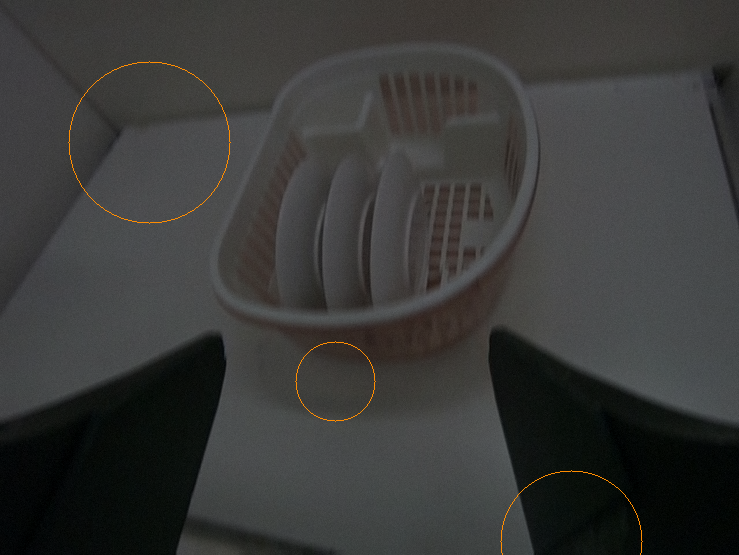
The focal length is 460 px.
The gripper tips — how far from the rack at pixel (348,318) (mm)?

The rack at pixel (348,318) is 250mm away.

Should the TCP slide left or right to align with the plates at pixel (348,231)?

I'd say left.

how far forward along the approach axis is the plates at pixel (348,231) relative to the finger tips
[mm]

Approximately 243mm.

